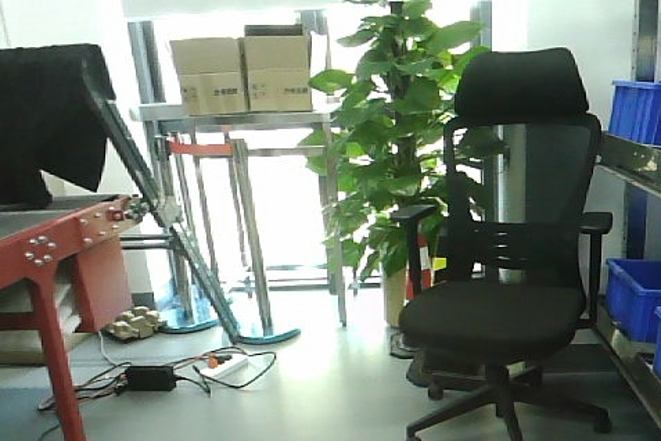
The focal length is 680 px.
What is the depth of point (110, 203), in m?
2.030
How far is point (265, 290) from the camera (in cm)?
290.5
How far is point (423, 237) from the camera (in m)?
2.587
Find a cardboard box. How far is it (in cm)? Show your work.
Location: (209, 92)
Opposite edges: (181, 96), (244, 91)
Span in the image = √((244 - 181)² + (96 - 91)²) = 63 px
Actual span ≈ 23.6 cm
Depth = focal length · actual span / span in the image = 680 · 23.6 / 63 = 254.7 cm
